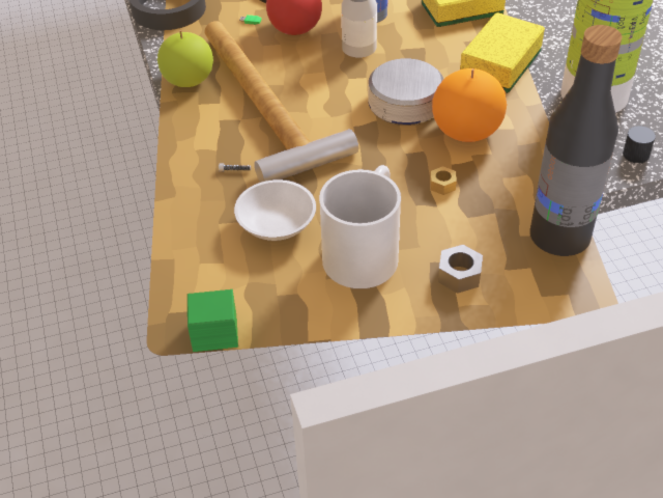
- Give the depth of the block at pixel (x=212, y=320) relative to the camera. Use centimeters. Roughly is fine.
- 83 cm
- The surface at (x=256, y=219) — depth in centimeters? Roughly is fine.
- 97 cm
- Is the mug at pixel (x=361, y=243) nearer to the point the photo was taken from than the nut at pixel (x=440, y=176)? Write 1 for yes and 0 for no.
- 1
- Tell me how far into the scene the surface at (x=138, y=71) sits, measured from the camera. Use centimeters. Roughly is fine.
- 259 cm
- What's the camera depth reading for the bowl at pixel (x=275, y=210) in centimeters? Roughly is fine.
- 97 cm
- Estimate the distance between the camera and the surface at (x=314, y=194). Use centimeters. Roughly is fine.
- 100 cm
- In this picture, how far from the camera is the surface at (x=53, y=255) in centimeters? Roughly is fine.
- 213 cm
